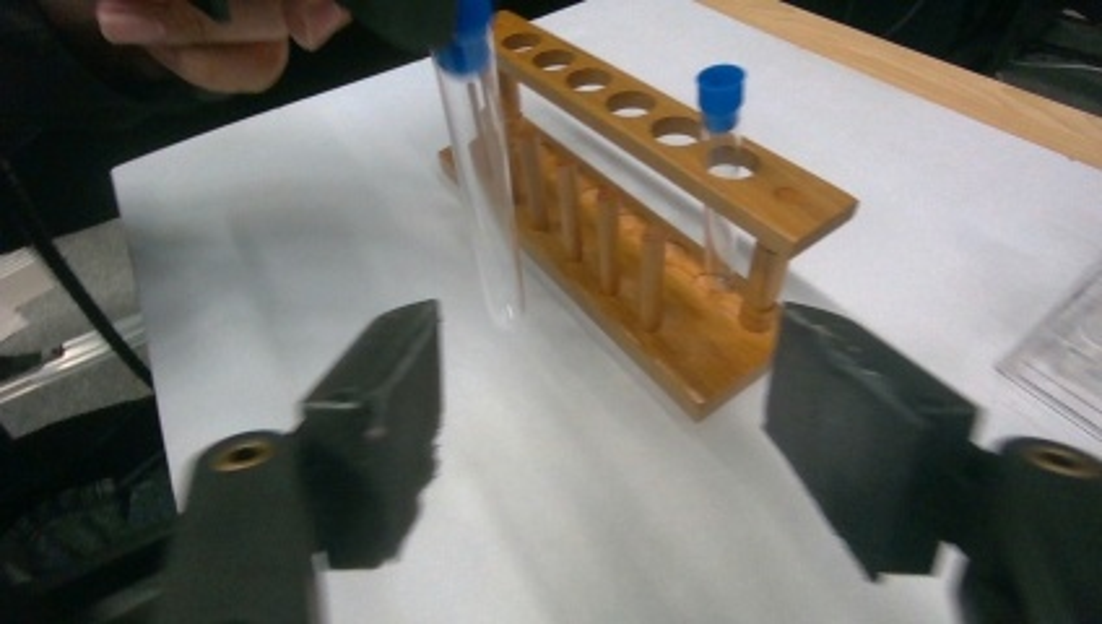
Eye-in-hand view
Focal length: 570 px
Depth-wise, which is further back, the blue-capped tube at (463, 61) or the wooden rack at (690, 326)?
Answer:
That would be the wooden rack.
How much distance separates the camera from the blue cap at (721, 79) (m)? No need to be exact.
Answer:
The blue cap at (721, 79) sits about 0.19 m away.
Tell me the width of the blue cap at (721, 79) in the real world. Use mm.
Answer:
14 mm
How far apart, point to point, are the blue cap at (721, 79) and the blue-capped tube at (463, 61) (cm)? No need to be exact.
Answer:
Looks like 10 cm.
